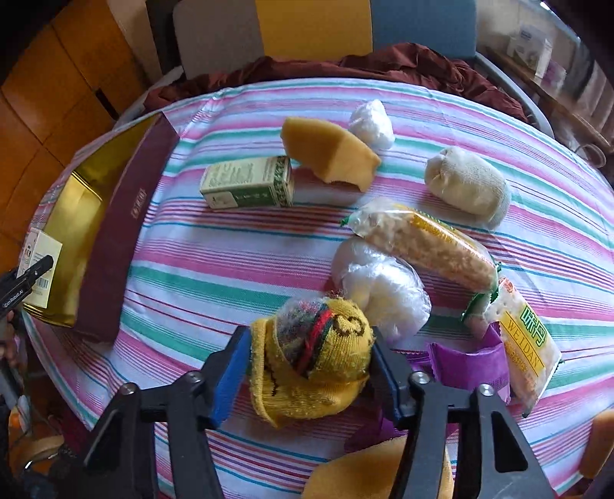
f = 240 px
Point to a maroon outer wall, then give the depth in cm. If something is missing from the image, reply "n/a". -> (x=119, y=246), 17.0 centimetres
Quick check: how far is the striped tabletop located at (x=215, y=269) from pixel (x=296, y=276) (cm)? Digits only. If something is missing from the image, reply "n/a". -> 6.3
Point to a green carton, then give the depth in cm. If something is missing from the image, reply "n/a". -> (x=250, y=182), 15.9 centimetres
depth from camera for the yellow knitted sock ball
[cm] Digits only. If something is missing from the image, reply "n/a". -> 8.8
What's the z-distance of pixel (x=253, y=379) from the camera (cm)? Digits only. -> 10.0
